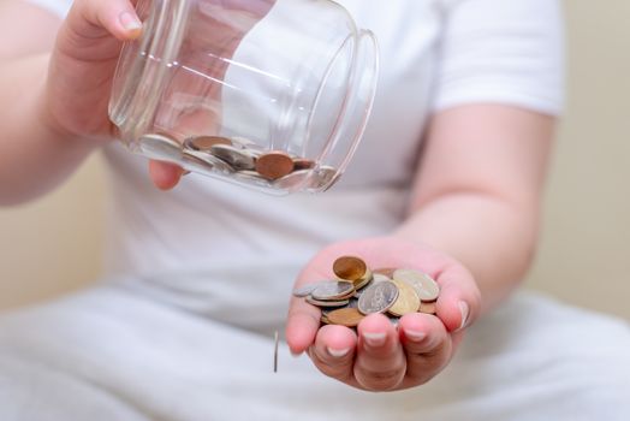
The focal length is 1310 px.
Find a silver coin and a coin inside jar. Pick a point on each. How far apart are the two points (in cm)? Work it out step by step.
Silver coin: pixel (207, 161), depth ≈ 62.0 cm
Coin inside jar: pixel (233, 156), depth ≈ 61.4 cm
Offset in the image plane ≈ 1.3 cm
Depth offset = 62.0 − 61.4 = 0.6 cm
Total distance = √(offset in the image plane² + depth offset²) = √(1.3² + 0.6²) = 1.4 cm
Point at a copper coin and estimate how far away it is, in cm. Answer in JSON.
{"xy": [206, 142], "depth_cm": 61.5}
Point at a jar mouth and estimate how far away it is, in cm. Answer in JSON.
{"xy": [350, 107], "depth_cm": 64.7}
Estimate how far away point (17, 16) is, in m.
0.817
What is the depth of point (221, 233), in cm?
91.8
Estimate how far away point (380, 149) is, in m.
0.912
